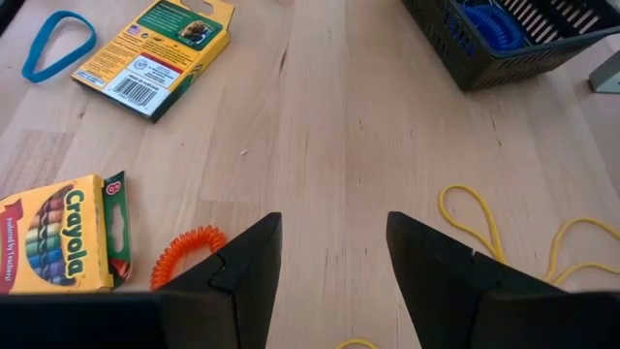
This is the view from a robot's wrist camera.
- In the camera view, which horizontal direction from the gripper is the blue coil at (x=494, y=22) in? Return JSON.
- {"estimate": "right"}
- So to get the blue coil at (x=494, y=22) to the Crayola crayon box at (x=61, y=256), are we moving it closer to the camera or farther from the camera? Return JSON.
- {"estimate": "closer"}
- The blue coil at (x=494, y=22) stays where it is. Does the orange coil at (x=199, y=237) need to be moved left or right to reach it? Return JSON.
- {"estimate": "right"}
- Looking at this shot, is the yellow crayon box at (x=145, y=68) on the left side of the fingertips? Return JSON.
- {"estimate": true}
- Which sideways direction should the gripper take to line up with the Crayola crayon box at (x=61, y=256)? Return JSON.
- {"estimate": "left"}
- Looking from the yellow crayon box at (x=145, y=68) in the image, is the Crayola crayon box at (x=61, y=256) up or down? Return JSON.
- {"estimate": "down"}
